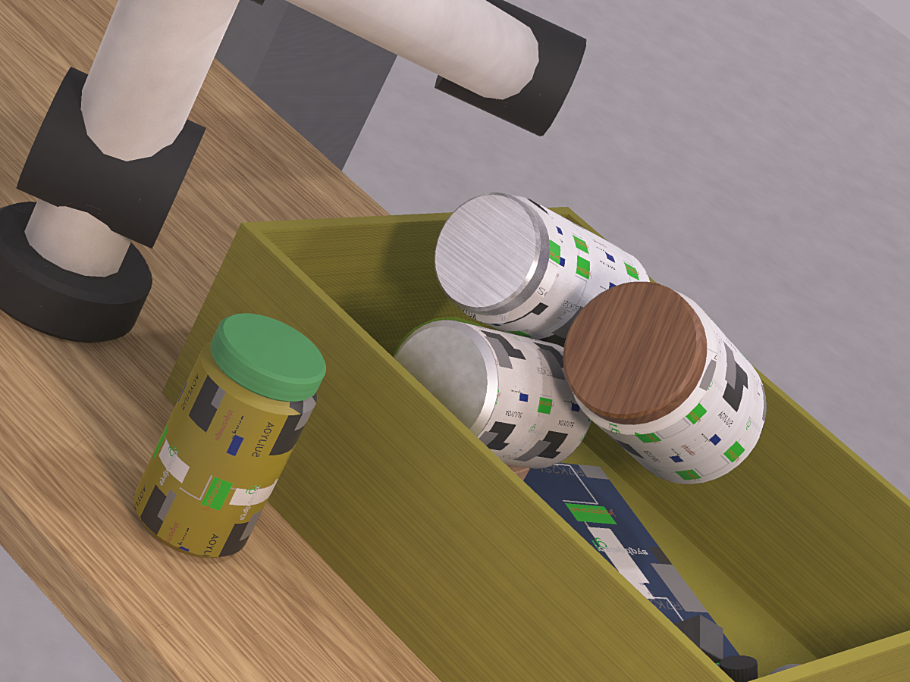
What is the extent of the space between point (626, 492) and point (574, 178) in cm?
285.8

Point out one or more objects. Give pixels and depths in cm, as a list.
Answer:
- cap [740, 667]: 138.6 cm

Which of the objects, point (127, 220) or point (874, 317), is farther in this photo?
point (874, 317)

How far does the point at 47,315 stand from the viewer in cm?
142.7

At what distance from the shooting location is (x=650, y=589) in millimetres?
1468

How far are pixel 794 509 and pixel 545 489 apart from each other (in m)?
0.152

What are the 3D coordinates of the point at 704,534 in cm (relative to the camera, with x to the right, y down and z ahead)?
(15.7, 12.1, 155.7)

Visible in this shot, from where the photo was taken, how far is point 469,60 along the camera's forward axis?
5.416 feet

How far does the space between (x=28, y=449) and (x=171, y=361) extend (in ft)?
0.537

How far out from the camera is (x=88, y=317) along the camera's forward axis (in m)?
1.433

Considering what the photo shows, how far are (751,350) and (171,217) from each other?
2574mm

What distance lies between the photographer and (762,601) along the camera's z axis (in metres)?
1.533

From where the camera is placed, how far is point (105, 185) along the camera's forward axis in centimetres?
140.2

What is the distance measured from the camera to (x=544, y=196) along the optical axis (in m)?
4.278

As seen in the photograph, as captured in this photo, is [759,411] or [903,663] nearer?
[903,663]

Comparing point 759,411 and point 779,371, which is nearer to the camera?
point 759,411

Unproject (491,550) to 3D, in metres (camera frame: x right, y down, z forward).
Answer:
(0.019, 0.109, 1.288)

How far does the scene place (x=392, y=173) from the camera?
4.075m
